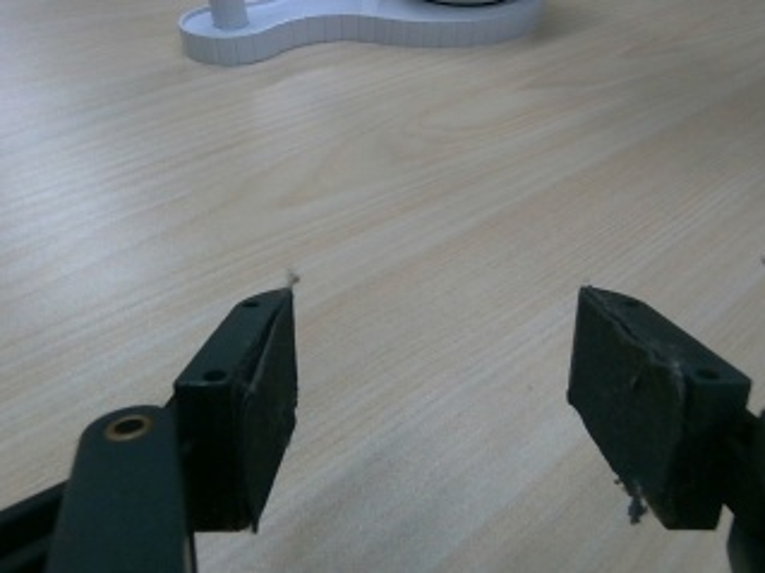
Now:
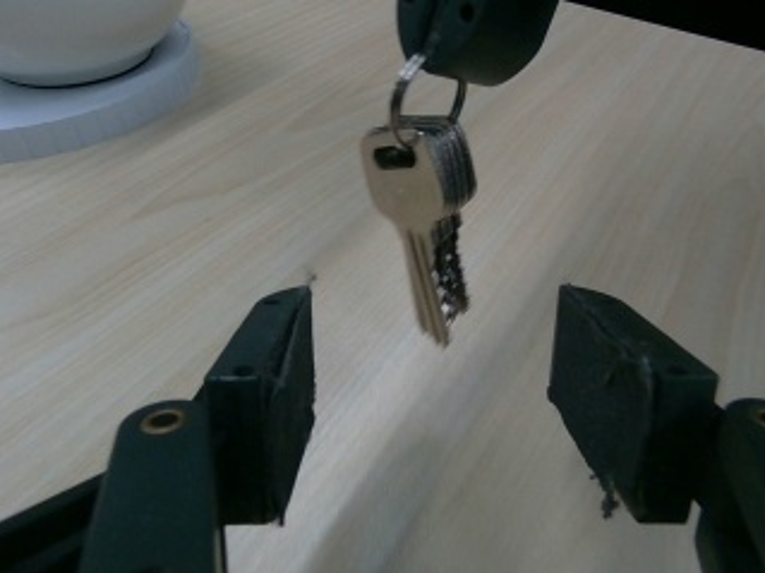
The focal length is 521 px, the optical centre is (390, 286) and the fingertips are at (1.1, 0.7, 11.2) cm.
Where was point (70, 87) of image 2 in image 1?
[460, 6]
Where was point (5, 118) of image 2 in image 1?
[427, 16]
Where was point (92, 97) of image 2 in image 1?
[475, 12]
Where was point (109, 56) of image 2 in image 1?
out of view
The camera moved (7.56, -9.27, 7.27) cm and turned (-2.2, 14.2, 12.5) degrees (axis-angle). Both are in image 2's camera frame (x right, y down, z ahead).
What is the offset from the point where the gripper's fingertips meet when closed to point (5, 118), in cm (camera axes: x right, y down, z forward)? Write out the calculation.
In image 1: (427, 16)
Lens distortion: small
With the camera's turn undone = (427, 16) rotated by (2.2, -14.2, -12.5) degrees = (232, -5)
Parallax in x = 232 - 5 = 227 px
Pixels from centre = 232 - 390 = -158 px
Depth = (focal length × move right - pixels from centre × move ahead) / parallax = (521 × 7.56 - (-158) × 7.27) / 227 = (3938.76 - (-1148.66)) / 227 = 5087.42 / 227 = 22.4 cm
Right of the camera ≈ -16.8 cm
Down from the camera ≈ -7.3 cm
From the fingertips = (right, down, depth) - fingertips = (-16.8, -7.3, 22.4) - (1.1, 0.7, 11.2) = (-17.9, -8.0, 11.2) cm
Would the fingertips close on that exact spot? no
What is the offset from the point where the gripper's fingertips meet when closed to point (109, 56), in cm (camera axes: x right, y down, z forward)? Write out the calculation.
In image 1: out of view, so can't triangulate
Estimated depth ≈ 23.2 cm
Right of the camera ≈ -12.7 cm
Down from the camera ≈ -10.4 cm
From the fingertips = (right, down, depth) - fingertips = (-12.7, -10.4, 23.2) - (1.1, 0.7, 11.2) = (-13.8, -11.1, 12.0) cm
Would the fingertips close on that exact spot? no
